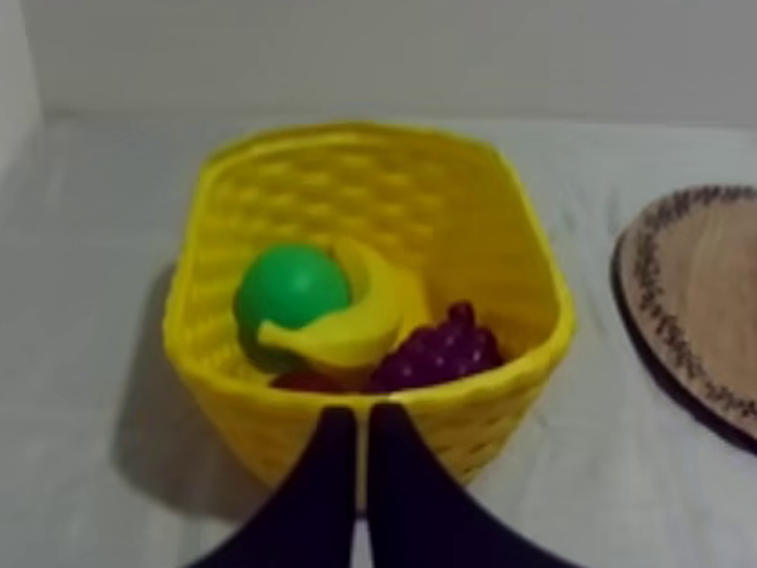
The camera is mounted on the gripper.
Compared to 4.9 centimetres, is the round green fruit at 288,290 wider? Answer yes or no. yes
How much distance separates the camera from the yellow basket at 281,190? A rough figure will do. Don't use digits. forty-six centimetres
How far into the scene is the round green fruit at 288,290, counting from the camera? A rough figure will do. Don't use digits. forty centimetres
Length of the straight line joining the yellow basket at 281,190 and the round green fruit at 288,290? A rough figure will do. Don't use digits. nine centimetres
